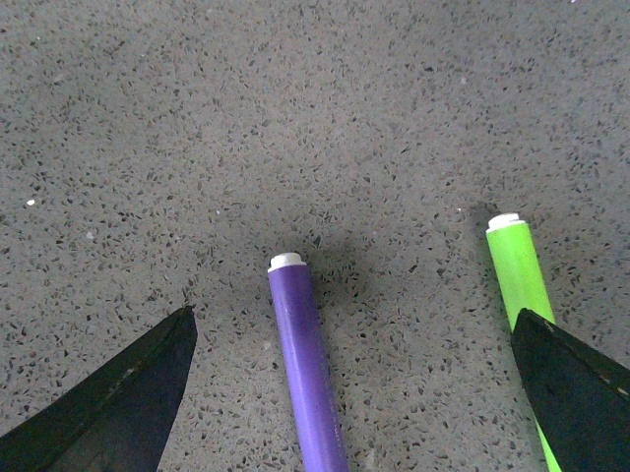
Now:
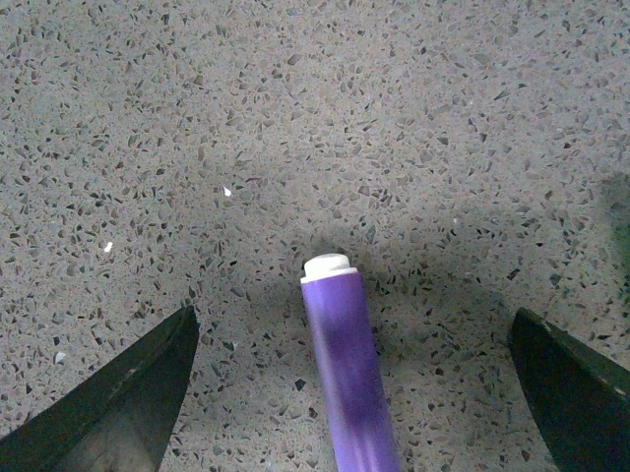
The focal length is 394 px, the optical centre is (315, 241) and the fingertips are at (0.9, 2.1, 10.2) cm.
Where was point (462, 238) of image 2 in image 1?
[378, 244]
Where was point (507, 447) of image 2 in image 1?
[408, 386]
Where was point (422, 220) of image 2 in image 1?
[352, 232]
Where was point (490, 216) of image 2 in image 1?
[398, 230]
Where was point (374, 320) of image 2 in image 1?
[318, 301]
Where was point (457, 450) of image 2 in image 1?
[375, 389]
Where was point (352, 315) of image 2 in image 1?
[303, 294]
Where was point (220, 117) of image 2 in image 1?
[214, 160]
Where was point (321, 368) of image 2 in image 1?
[281, 331]
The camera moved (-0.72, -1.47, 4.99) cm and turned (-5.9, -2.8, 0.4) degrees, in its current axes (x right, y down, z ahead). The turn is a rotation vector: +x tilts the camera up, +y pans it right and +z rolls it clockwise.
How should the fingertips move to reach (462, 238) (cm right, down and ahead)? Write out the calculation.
Same point in image 1: (378, 244)
Lens distortion: small
Corrected for the turn = (378, 244) rotated by (5.9, 2.8, -0.4) degrees = (398, 203)
Parallax in x = 398 - 462 = -64 px
Pixels from centre = 398 - 315 = 83 px
Depth = (focal length × move right - pixels from centre × move ahead) / parallax = (394 × (-0.72) - 83 × 4.99) / (-64) = (-283.68 - 414.17) / (-64) = -697.85 / (-64) = 10.9 cm
Right of the camera = (x - centre x) × depth / focal length = (462 - 315) × 10.9 / 394 = 4.1 cm
Down from the camera = (y - centre y) × depth / focal length = (238 - 241) × 10.9 / 394 = -0.1 cm
From the fingertips = (right, down, depth) - fingertips = (4.1, -0.1, 10.9) - (0.9, 2.1, 10.2) = (3.2, -2.2, 0.7) cm
Between the fingers? no
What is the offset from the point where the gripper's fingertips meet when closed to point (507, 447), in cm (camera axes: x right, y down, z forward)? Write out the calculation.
Same point in image 1: (408, 386)
Lens distortion: small
Corrected for the turn = (408, 386) rotated by (5.9, 2.8, -0.4) degrees = (426, 342)
Parallax in y = 342 - 447 = -105 px
Pixels from centre = 342 - 241 = 101 px
Depth = (focal length × move down - pixels from centre × move ahead) / parallax = (394 × (-1.47) - 101 × 4.99) / (-105) = (-579.18 - 503.99) / (-105) = -1083.17 / (-105) = 10.3 cm
Right of the camera = (x - centre x) × depth / focal length = (507 - 315) × 10.3 / 394 = 5.0 cm
Down from the camera = (y - centre y) × depth / focal length = (447 - 241) × 10.3 / 394 = 5.4 cm
From the fingertips = (right, down, depth) - fingertips = (5.0, 5.4, 10.3) - (0.9, 2.1, 10.2) = (4.1, 3.3, 0.1) cm
Between the fingers? no
